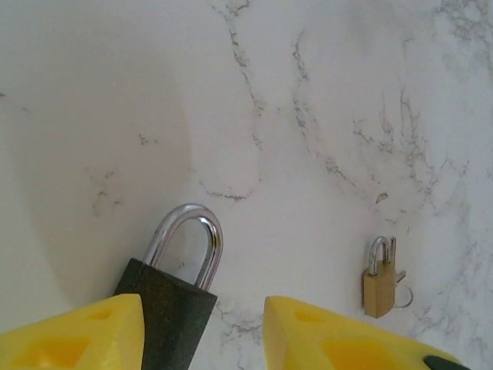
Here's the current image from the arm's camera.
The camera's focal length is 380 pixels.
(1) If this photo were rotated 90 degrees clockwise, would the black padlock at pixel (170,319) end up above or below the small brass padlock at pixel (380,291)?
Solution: above
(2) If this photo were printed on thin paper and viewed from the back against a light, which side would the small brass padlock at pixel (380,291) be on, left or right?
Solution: left
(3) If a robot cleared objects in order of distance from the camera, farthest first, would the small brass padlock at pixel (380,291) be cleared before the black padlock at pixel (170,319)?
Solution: yes
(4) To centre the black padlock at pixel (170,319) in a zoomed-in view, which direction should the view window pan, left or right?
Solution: left
